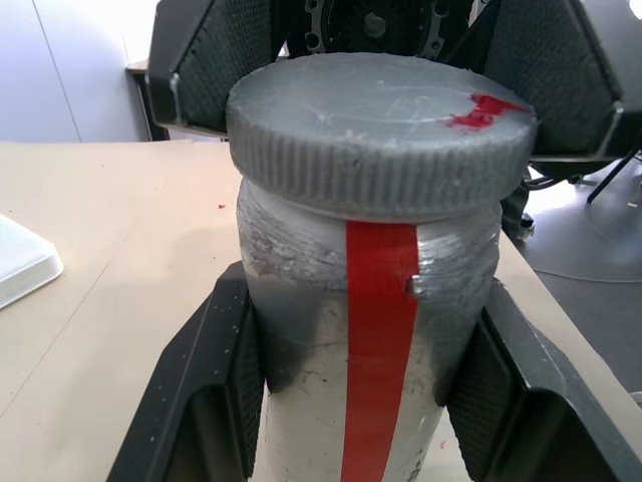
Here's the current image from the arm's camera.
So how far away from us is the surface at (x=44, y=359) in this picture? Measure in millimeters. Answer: 253 millimeters.
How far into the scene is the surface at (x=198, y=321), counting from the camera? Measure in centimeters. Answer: 6.7 centimeters.
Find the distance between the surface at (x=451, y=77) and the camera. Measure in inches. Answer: 2.7 inches.
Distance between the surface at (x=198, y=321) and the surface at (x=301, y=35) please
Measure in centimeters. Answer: 8.5 centimeters.
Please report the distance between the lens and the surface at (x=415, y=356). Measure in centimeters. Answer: 6.3 centimeters.
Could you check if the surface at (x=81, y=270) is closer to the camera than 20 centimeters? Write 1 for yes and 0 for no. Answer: 0
